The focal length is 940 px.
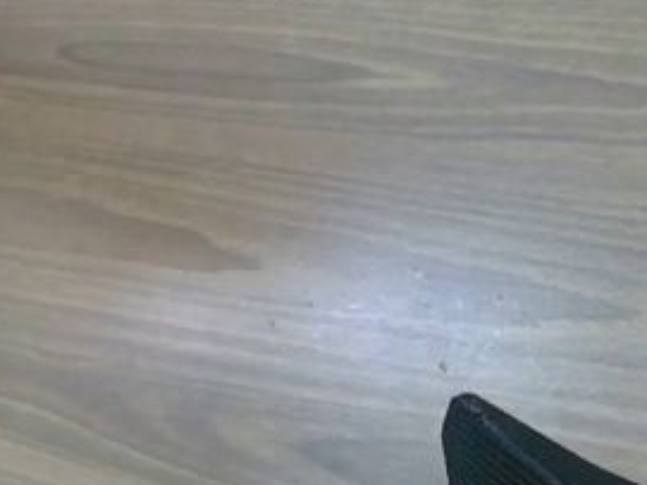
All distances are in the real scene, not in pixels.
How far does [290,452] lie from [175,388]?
0.056m

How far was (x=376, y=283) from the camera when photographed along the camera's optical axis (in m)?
0.348

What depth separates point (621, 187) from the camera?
32.4 cm

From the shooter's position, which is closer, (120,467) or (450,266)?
(450,266)

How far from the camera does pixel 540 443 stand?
0.124m

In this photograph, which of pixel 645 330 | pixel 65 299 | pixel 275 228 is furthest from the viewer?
pixel 65 299

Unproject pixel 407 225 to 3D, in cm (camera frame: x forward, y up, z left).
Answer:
(34.8, 0.6, -2.9)

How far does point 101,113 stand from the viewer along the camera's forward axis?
1.349ft

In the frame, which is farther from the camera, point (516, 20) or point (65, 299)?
point (65, 299)

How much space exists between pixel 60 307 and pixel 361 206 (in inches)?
5.54

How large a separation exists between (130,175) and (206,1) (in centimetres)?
8.1

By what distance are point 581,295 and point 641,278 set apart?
0.019m

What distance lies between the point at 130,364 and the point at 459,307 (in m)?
0.137

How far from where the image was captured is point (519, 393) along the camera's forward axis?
12.65 inches

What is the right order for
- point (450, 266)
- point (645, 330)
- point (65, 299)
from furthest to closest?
point (65, 299) > point (450, 266) > point (645, 330)

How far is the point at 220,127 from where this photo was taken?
386 mm

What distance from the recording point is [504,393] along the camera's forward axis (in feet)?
1.060

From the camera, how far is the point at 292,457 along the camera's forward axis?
346 millimetres

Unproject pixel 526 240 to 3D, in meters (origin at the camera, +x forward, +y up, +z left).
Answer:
(0.332, 0.000, -0.068)

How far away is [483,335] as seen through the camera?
12.99 inches

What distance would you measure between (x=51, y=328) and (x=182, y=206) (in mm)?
81

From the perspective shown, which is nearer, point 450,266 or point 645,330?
point 645,330

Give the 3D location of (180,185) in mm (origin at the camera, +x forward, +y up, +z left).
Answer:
(388, 24, 60)
